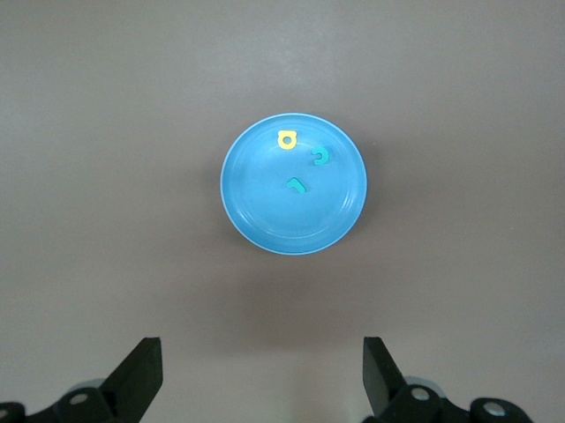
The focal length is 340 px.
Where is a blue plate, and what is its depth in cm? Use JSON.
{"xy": [293, 185], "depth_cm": 47.5}
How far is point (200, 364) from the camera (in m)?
0.580
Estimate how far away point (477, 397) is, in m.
0.592
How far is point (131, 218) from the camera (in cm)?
50.3
